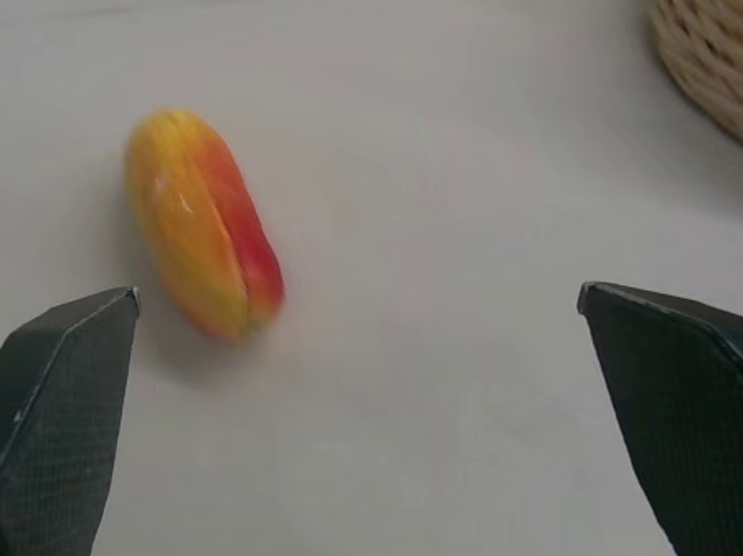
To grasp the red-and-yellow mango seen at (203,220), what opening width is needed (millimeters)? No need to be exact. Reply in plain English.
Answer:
In reality, the red-and-yellow mango seen at (203,220) is 43 mm wide.
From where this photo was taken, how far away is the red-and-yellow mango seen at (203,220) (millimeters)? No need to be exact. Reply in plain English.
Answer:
Relative to the camera, the red-and-yellow mango seen at (203,220) sits at a depth of 239 mm.
